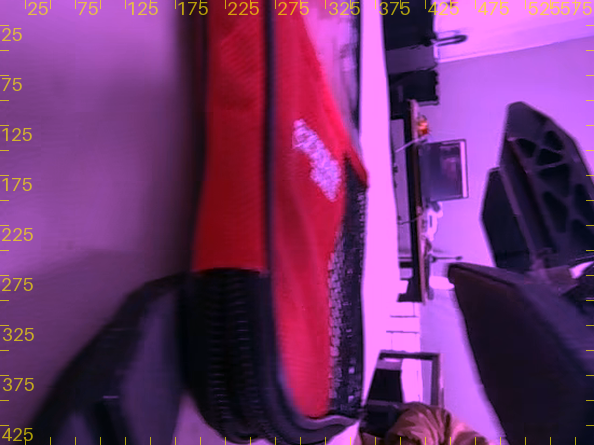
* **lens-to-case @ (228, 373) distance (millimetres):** 86
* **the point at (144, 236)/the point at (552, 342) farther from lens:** point at (144, 236)
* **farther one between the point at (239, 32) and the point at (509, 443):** point at (239, 32)
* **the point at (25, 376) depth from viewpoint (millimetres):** 69
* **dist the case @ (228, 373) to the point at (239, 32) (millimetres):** 78
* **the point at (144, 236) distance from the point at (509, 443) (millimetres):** 84
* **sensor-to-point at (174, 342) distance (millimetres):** 81
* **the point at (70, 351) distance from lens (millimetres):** 75
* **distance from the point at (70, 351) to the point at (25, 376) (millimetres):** 8
